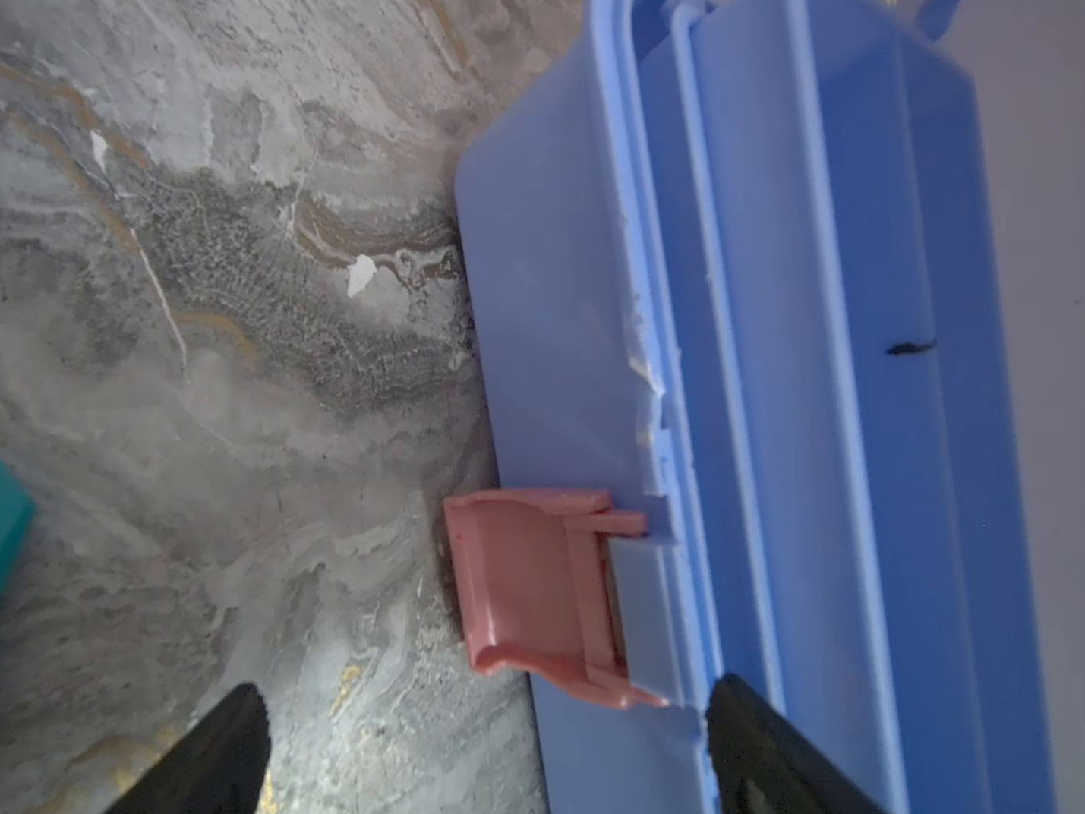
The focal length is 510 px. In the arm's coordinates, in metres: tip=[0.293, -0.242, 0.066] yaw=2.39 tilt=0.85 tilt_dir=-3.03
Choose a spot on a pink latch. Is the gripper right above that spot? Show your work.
Pink latch: pixel (528, 539)
Going straight down, the gripper lands at: (359, 641)
Gap right in the picture ≈ 0.031 m
Gap up in the picture ≈ 0.025 m
Picture right, in the arm's axes = (cos(yaw), sin(yaw)) = (cos(2.39), sin(2.39)) = (-0.731, 0.683)
Picture up, in the arm's axes = (-sin(yaw), cos(yaw)) = (-0.683, -0.731)
Move = gap right × picture right + gap up × picture up = 0.031 × (-0.731, 0.683) + 0.025 × (-0.683, -0.731) = (-0.040, 0.003) m
Goal = tip + move = (0.293, -0.242) + (-0.040, 0.003) = (0.253, -0.239) m
Length of the move = √((-0.040)² + 0.003²) = 0.040 m
Lined up (within 0.02 m)? 0.040 ≥ 0.02, so no
